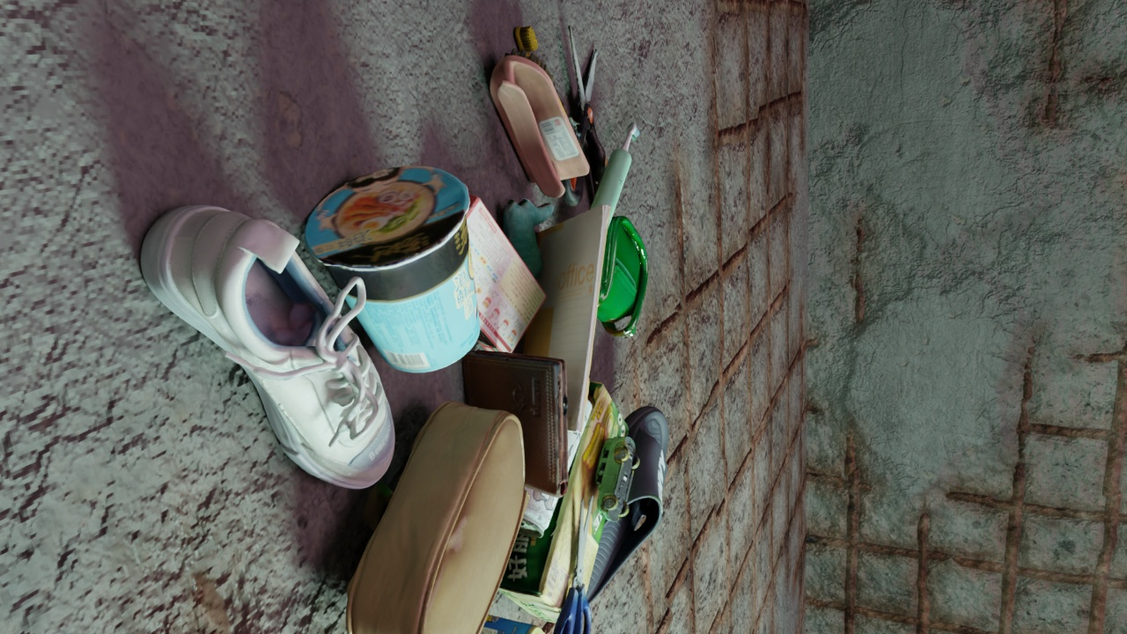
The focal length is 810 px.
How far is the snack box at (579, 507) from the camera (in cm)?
87.7
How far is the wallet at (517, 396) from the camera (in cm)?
72.2
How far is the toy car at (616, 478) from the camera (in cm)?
86.4
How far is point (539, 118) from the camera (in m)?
0.738
